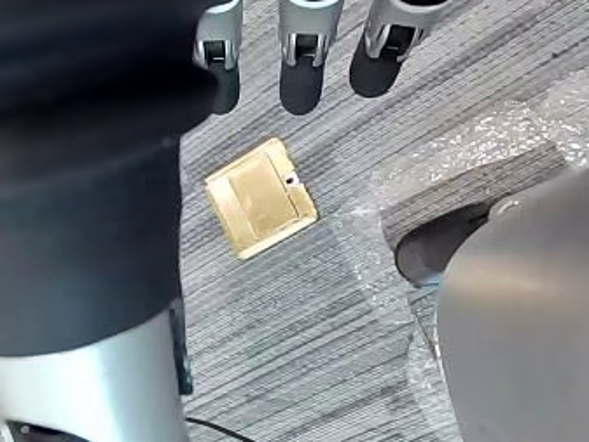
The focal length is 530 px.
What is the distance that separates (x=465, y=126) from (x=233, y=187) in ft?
0.88

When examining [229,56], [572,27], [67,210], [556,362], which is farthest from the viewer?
[572,27]

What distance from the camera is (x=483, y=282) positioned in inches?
4.92

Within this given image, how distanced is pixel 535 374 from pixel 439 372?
1.751ft

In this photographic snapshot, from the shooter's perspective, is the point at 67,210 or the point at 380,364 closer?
the point at 67,210

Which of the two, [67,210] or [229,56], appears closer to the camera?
[67,210]

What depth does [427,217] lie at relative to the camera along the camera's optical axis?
1.997ft

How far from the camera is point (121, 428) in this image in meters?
0.06

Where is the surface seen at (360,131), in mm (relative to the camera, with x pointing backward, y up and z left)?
(-622, 102, -72)

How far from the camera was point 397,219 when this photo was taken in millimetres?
615

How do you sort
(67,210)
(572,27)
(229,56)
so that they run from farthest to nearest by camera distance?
1. (572,27)
2. (229,56)
3. (67,210)

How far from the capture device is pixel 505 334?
0.373 feet

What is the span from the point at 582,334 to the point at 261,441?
0.61m

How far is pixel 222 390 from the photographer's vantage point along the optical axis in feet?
2.14

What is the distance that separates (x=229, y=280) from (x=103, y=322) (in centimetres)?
60.3

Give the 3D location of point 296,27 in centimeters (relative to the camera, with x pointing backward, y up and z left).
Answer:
(-15.9, 5.8, 0.0)

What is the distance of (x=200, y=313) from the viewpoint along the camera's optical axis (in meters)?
0.66

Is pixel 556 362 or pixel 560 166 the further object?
pixel 560 166

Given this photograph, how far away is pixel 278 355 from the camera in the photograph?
641 mm

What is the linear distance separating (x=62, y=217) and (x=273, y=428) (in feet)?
2.11

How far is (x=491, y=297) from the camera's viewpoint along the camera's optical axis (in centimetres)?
12.0

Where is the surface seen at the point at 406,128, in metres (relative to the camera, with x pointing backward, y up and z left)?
(-0.611, 0.103, -0.120)
